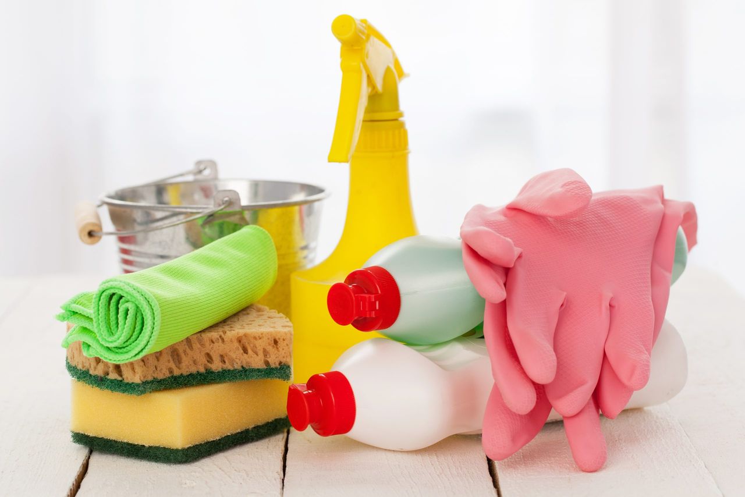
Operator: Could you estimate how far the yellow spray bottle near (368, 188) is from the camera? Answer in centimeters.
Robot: 96.0
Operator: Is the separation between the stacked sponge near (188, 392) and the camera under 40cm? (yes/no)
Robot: No
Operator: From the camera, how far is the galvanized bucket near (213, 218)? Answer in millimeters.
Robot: 995
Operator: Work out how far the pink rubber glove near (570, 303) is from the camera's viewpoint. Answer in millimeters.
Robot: 829
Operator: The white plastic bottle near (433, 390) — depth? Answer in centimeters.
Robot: 82.1
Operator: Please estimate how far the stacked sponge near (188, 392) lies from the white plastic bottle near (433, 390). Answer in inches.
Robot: 6.0
